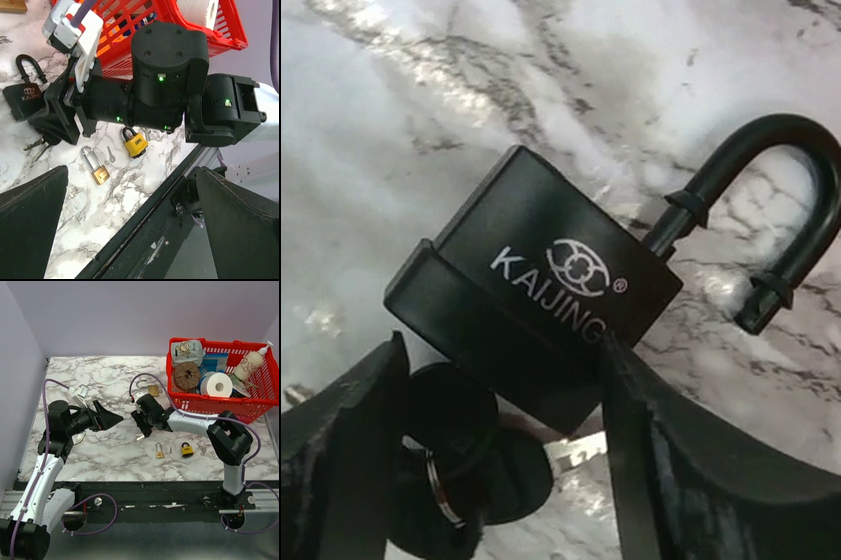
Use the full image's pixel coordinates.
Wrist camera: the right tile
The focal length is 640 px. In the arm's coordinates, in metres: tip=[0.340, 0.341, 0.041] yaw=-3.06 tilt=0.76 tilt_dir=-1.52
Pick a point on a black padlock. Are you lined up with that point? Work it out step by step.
Black padlock: at (532, 280)
Going straight down, the gripper lands at: (502, 359)
Error right in the picture ≈ 0.007 m
Error up in the picture ≈ 0.019 m
Picture right, in the arm's axes = (cos(yaw), sin(yaw)) = (cos(-3.06), sin(-3.06)) = (-0.997, -0.082)
Picture up, in the arm's axes = (-sin(yaw), cos(yaw)) = (0.082, -0.997)
Move = error right × picture right + error up × picture up = 0.007 × (-0.997, -0.082) + 0.019 × (0.082, -0.997) = (-0.005, -0.020) m
Goal = tip + move = (0.340, 0.341) + (-0.005, -0.020) = (0.335, 0.321) m
Length of the move = √((-0.005)² + (-0.020)²) = 0.021 m
Lined up (within 0.02 m)? 0.021 ≥ 0.02, so no
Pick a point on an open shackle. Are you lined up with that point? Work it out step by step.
Open shackle: at (835, 190)
Going straight down, the gripper lands at: (502, 359)
Error right in the picture ≈ 0.085 m
Error up in the picture ≈ 0.038 m
Picture right, in the arm's axes = (cos(yaw), sin(yaw)) = (cos(-3.06), sin(-3.06)) = (-0.997, -0.082)
Picture up, in the arm's axes = (-sin(yaw), cos(yaw)) = (0.082, -0.997)
Move = error right × picture right + error up × picture up = 0.085 × (-0.997, -0.082) + 0.038 × (0.082, -0.997) = (-0.082, -0.045) m
Goal = tip + move = (0.340, 0.341) + (-0.082, -0.045) = (0.258, 0.296) m
Length of the move = √((-0.082)² + (-0.045)²) = 0.094 m
Lined up (within 0.02 m)? 0.094 ≥ 0.02, so no
